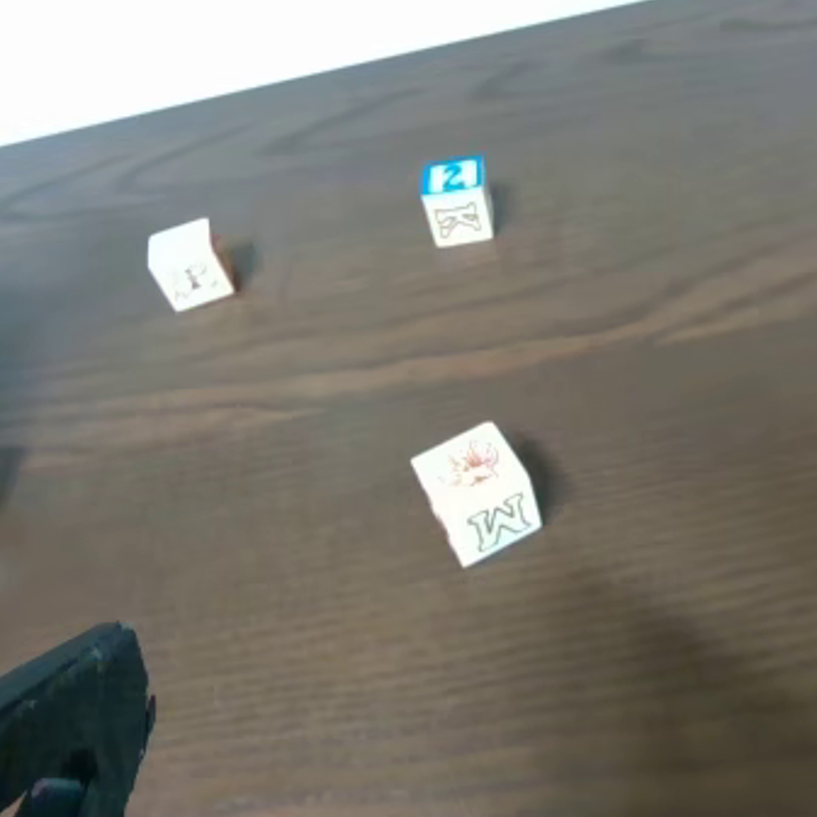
<question>Can you estimate how wide the white block near 188,266 actually is?
A) 1.2 centimetres
B) 3.4 centimetres
C) 5.6 centimetres
D) 2.0 centimetres</question>
<answer>B</answer>
<question>How far into the scene is the white block near 188,266, counting from the camera?
A) 75.9 centimetres
B) 37.6 centimetres</question>
<answer>B</answer>
